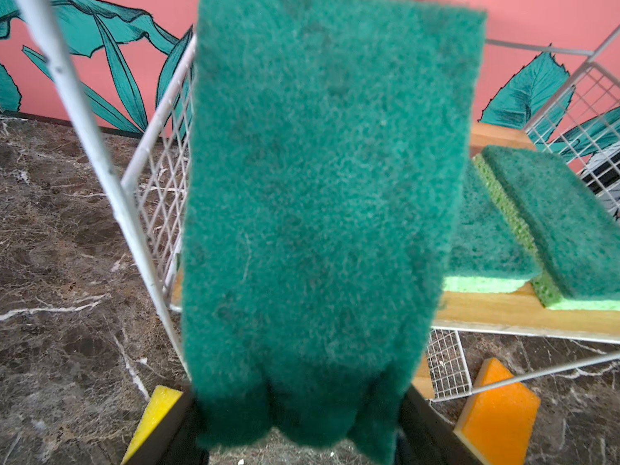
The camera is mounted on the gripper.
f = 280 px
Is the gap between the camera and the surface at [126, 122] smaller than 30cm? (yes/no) no
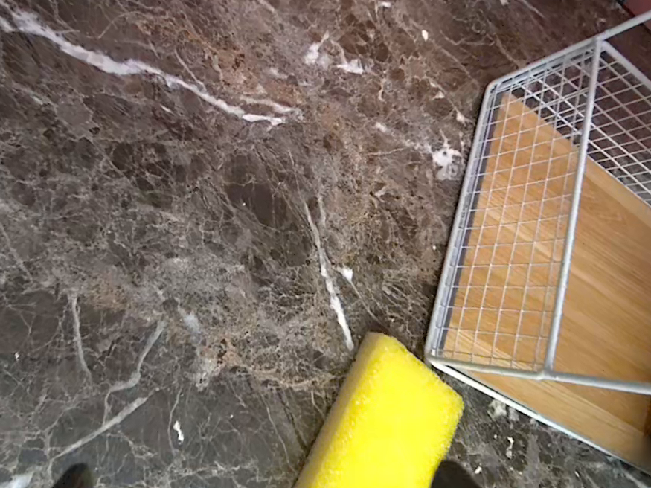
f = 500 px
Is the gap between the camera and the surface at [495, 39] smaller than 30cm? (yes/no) no
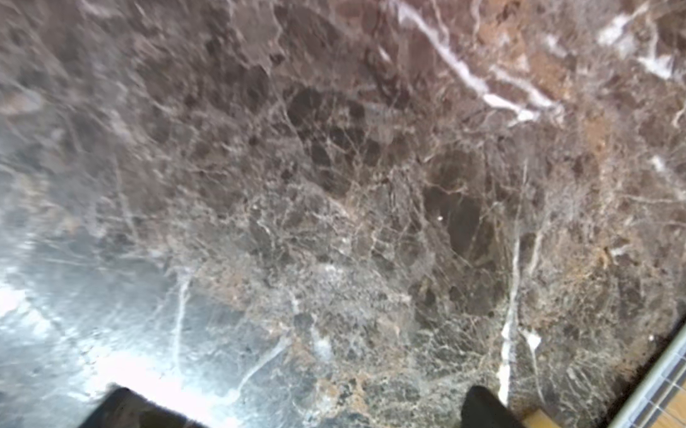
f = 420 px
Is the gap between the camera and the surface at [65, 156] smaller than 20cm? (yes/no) yes
